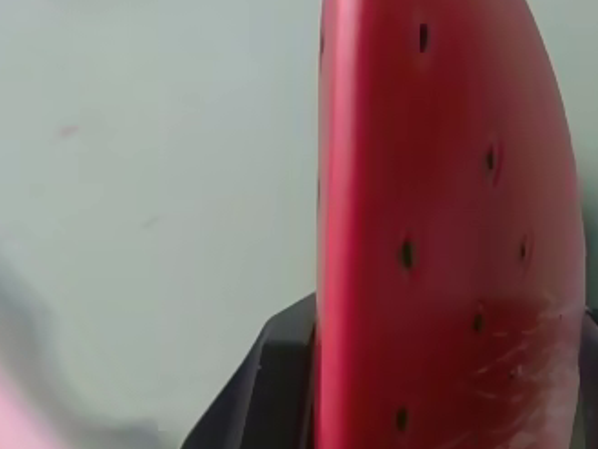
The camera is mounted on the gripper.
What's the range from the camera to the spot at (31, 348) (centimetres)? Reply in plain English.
The spot at (31, 348) lies at roughly 20.4 cm from the camera.

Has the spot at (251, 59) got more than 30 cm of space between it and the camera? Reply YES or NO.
NO

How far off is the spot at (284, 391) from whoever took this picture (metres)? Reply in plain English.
The camera is separated from the spot at (284, 391) by 0.094 m.

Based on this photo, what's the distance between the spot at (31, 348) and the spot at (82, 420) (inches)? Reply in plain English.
The distance separating the spot at (31, 348) and the spot at (82, 420) is roughly 1.0 in.

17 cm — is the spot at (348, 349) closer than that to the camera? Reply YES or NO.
YES

